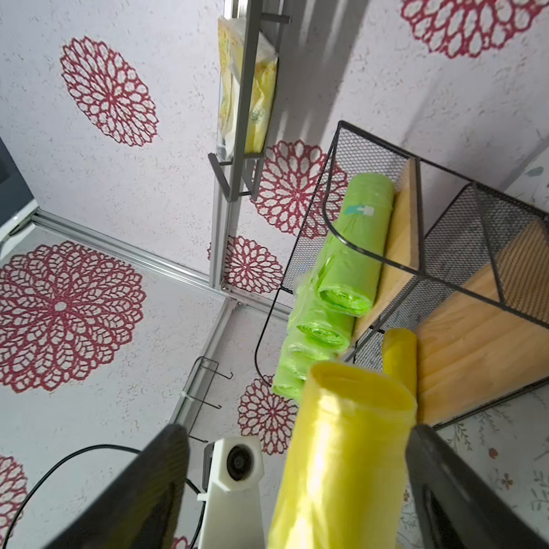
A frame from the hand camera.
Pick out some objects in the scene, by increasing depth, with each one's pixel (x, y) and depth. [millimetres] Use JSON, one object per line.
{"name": "green plastic bag roll", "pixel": [348, 278], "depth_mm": 261}
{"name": "green plastic bag roll", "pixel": [309, 315], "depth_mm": 304}
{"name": "yellow plastic package", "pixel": [231, 32], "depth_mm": 343}
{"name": "green plastic bag roll", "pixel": [297, 341], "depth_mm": 343}
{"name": "green plastic bag roll", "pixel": [299, 363], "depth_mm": 377}
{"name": "metal wall rack", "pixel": [238, 176], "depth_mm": 433}

